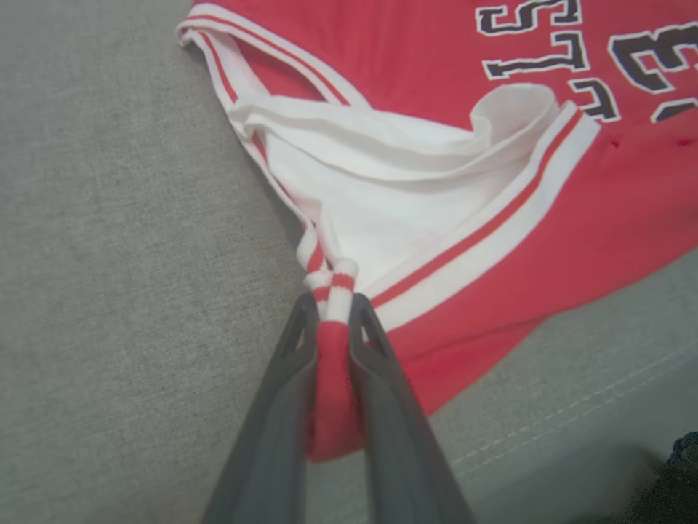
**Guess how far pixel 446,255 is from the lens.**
That's 12 cm.

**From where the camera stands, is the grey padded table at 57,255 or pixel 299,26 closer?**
The grey padded table at 57,255 is in front.

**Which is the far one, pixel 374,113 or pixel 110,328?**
I'd go with pixel 374,113.

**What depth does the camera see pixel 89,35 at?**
It's 16 cm away.

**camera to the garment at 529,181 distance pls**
About 13 cm.

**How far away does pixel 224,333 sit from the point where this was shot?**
12 cm, roughly.

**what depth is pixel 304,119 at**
14 cm from the camera.

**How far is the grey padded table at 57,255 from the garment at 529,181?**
About 17 cm.

